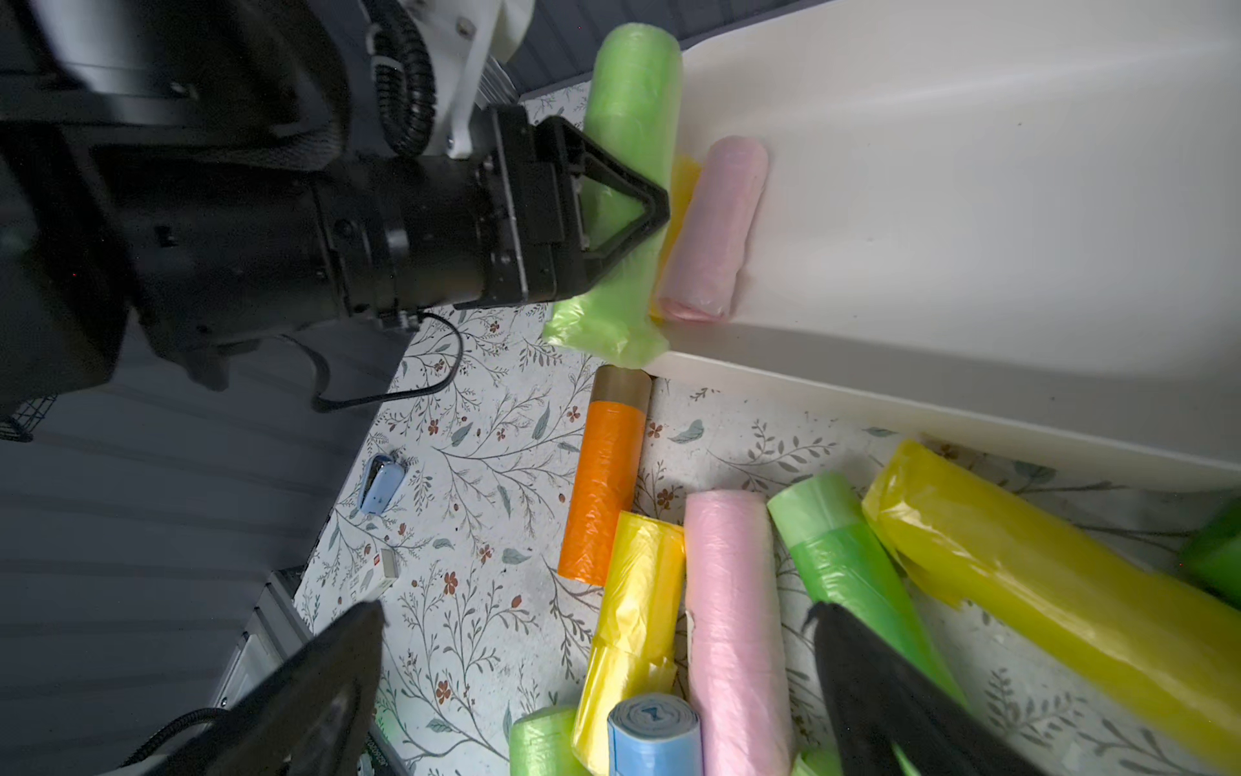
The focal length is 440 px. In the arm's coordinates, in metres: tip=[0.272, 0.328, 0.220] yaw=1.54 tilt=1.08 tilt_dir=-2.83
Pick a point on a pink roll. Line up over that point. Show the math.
Pink roll: at (716, 229)
Spot straight below the gripper: (784, 639)
Error right in the picture ≈ 0.007 m (measured in the arm's xy plane; from this camera angle, the point appears left of the landing spot)
Error up in the picture ≈ 0.243 m
Picture right, in the arm's axes = (cos(yaw), sin(yaw)) = (cos(1.54), sin(1.54)) = (0.031, 1.000)
Picture up, in the arm's axes = (-sin(yaw), cos(yaw)) = (-1.000, 0.031)
Move = error right × picture right + error up × picture up = 0.007 × (0.031, 1.000) + 0.243 × (-1.000, 0.031) = (-0.243, 0.015) m
New position = tip + move = (0.272, 0.328) + (-0.243, 0.015) = (0.029, 0.343) m
Length of the move = √((-0.243)² + 0.015²) = 0.243 m
Already lined up (within 0.02 m)? 0.243 ≥ 0.02, so no
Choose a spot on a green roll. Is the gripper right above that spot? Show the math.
Green roll: at (632, 101)
Spot straight below the gripper: (784, 639)
Error right in the picture ≈ 0.003 m
Error up in the picture ≈ 0.211 m
Picture right, in the arm's axes = (cos(yaw), sin(yaw)) = (cos(1.54), sin(1.54)) = (0.031, 1.000)
Picture up, in the arm's axes = (-sin(yaw), cos(yaw)) = (-1.000, 0.031)
Move = error right × picture right + error up × picture up = 0.003 × (0.031, 1.000) + 0.211 × (-1.000, 0.031) = (-0.211, 0.010) m
New position = tip + move = (0.272, 0.328) + (-0.211, 0.010) = (0.061, 0.338) m
Length of the move = √((-0.211)² + 0.010²) = 0.211 m
Lined up (within 0.02 m)? 0.211 ≥ 0.02, so no
